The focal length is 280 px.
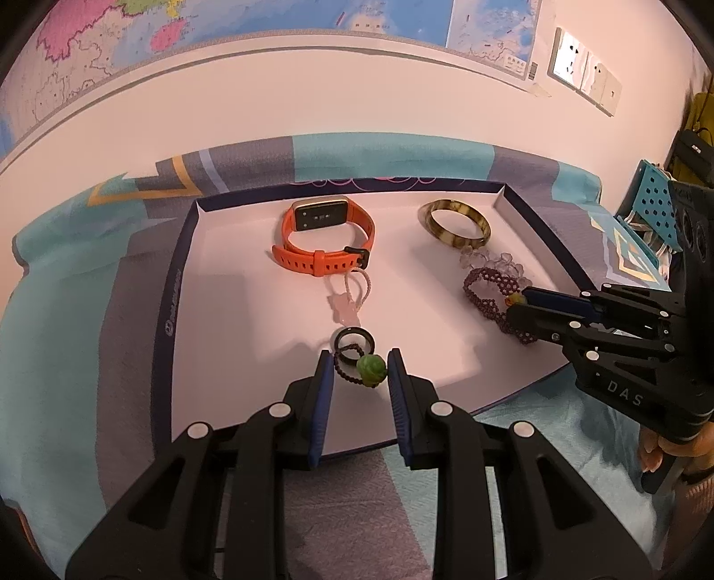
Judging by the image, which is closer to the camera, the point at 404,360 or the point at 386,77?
the point at 404,360

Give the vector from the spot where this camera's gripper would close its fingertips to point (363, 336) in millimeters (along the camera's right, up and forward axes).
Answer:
(3, 7, 23)

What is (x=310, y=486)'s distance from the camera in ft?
0.334

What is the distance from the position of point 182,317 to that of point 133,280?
0.077 metres

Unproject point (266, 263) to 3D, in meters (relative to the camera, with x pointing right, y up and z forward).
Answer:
(-0.063, 0.017, 0.181)

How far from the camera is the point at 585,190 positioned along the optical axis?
39.6 cm

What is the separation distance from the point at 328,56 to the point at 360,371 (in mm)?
267

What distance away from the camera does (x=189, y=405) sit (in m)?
0.110

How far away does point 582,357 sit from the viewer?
0.097 metres

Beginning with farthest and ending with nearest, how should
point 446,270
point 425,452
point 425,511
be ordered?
1. point 446,270
2. point 425,511
3. point 425,452

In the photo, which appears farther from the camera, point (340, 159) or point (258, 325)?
point (340, 159)

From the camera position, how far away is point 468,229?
232mm

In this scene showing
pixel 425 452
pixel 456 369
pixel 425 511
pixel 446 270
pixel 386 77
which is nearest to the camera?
pixel 425 452

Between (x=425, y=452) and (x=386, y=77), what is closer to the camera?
(x=425, y=452)

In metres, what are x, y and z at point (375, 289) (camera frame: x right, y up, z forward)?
(0.011, -0.001, 0.177)

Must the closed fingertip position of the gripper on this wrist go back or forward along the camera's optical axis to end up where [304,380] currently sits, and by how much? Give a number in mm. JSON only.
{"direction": "back", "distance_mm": 33}

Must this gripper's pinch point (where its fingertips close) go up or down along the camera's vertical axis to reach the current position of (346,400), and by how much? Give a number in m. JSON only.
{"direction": "down", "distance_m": 0.022}

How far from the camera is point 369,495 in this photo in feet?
0.334

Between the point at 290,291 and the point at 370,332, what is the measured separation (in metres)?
0.056

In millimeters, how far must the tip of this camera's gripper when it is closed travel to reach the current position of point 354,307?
41

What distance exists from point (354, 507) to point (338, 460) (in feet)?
0.085

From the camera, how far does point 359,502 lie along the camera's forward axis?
0.325 ft

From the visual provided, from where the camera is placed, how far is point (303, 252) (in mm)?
169

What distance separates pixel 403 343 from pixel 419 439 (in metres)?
0.087

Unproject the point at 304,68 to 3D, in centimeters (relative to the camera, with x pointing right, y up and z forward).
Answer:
(-5.1, 20.6, 19.3)

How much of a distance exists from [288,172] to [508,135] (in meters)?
0.304

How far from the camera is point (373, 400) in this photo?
0.432 feet
